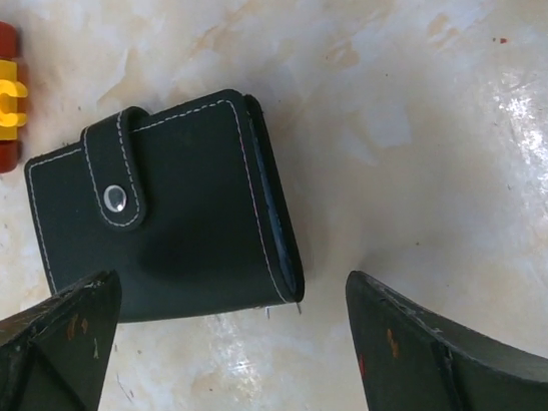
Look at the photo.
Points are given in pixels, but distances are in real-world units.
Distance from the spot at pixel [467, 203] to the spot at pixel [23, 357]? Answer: About 12.8cm apart.
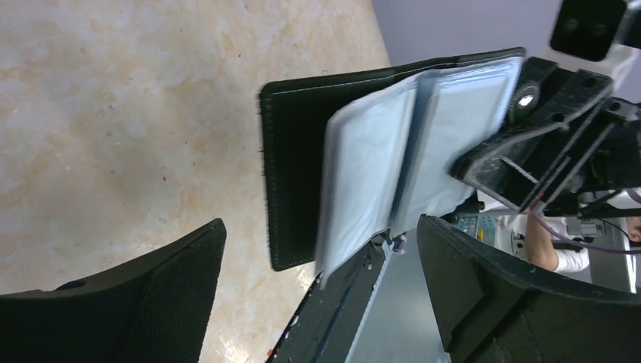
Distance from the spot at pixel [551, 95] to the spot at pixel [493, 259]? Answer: About 17.5cm apart.
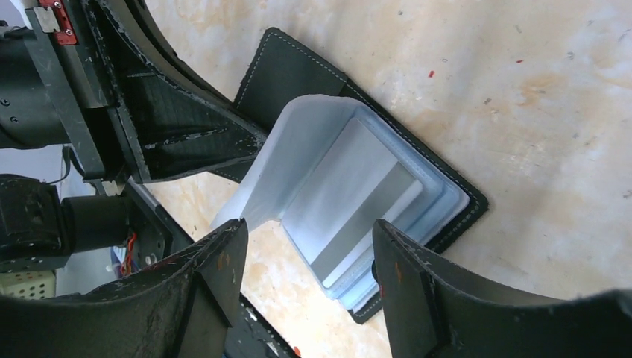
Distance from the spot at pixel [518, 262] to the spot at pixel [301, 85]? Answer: About 14.6cm apart.
